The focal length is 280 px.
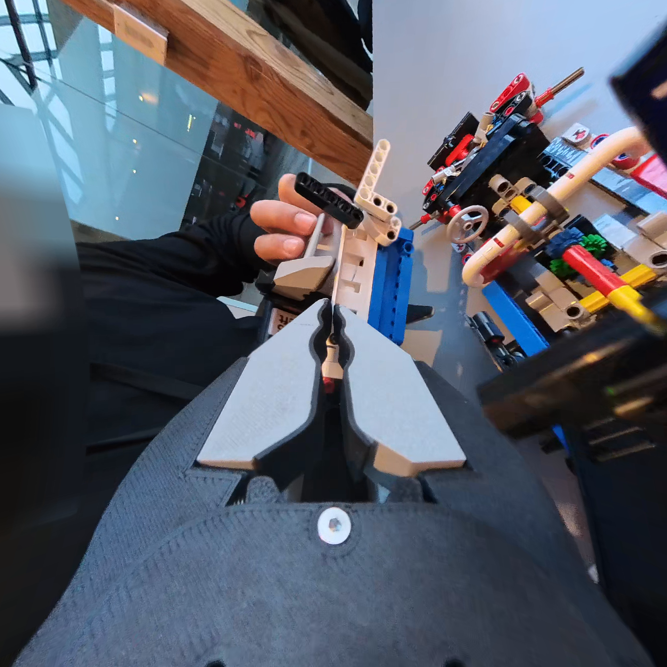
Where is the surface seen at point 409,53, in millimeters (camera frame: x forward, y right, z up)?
(356, 96, 357)

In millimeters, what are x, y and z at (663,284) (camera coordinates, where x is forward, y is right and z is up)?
(114, 135, 20)

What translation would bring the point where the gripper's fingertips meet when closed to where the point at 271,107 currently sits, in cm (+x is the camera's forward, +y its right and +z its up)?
(77.8, -20.6, 73.6)

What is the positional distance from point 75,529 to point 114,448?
0.058m

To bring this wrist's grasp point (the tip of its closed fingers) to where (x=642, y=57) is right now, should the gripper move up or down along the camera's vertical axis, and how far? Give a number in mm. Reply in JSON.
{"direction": "up", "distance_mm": 21}

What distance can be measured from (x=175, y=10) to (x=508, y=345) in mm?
1147

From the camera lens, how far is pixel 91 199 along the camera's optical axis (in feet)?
9.406

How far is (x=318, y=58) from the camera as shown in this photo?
1086 millimetres

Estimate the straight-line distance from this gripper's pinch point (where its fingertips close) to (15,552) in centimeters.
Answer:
26.4

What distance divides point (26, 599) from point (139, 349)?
193mm

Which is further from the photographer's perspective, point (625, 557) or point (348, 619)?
point (625, 557)

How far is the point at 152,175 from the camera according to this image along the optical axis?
313.7 centimetres

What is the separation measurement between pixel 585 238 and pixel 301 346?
0.136 m

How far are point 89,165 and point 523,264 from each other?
13.494ft

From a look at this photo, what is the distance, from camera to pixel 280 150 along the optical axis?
4.162 m

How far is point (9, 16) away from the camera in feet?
9.493

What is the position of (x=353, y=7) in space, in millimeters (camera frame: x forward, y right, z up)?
(1221, 87, 1423)

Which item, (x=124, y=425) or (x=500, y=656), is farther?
(x=124, y=425)

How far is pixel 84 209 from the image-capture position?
9.329 ft

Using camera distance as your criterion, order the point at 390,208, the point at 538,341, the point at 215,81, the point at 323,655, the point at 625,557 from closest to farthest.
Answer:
1. the point at 323,655
2. the point at 625,557
3. the point at 538,341
4. the point at 390,208
5. the point at 215,81

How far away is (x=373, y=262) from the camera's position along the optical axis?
157mm

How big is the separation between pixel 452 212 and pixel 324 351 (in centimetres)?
12.2

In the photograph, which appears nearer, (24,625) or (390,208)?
(390,208)

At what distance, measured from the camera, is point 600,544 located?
72mm

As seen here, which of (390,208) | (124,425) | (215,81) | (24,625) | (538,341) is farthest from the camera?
(215,81)

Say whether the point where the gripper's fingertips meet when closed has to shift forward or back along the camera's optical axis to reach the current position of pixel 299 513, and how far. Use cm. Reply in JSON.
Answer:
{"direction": "back", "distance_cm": 10.1}

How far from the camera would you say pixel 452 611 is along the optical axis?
0.133ft
